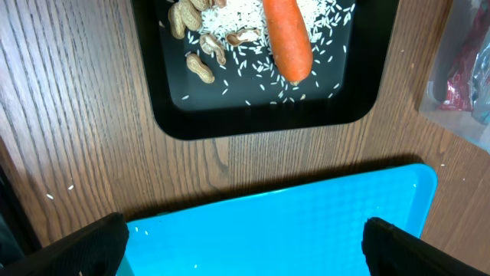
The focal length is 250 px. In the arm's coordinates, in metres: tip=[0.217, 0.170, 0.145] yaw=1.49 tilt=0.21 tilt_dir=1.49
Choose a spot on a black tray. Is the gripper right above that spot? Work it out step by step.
Black tray: pixel (217, 115)
Going straight down, the gripper lands at: (210, 104)
Offset right in the image ~ 0.005 m
Offset up in the image ~ -0.010 m
Image right, in the arm's axes = (cos(yaw), sin(yaw)) = (cos(1.49), sin(1.49)) = (0.081, 0.997)
Image up, in the arm's axes = (-sin(yaw), cos(yaw)) = (-0.997, 0.081)
Move = offset right * image right + offset up * image up = 0.005 * (0.081, 0.997) + (-0.010) * (-0.997, 0.081) = (0.010, 0.004) m
Goal = tip + move = (0.217, 0.170) + (0.010, 0.004) = (0.227, 0.174) m
Distance to move = sqrt(0.010**2 + 0.004**2) = 0.011 m
Lined up (within 0.02 m)? 0.011 < 0.02, so yes
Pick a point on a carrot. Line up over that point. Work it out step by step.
Carrot: pixel (288, 33)
Going straight down, the gripper lands at: (210, 104)
Offset right in the image ~ 0.059 m
Offset up in the image ~ 0.061 m
Image right, in the arm's axes = (cos(yaw), sin(yaw)) = (cos(1.49), sin(1.49)) = (0.081, 0.997)
Image up, in the arm's axes = (-sin(yaw), cos(yaw)) = (-0.997, 0.081)
Move = offset right * image right + offset up * image up = 0.059 * (0.081, 0.997) + 0.061 * (-0.997, 0.081) = (-0.056, 0.064) m
Goal = tip + move = (0.217, 0.170) + (-0.056, 0.064) = (0.161, 0.234) m
Distance to move = sqrt((-0.056)**2 + 0.064**2) = 0.085 m
Lined up before moving (within 0.02 m)? 0.085 >= 0.02, so no
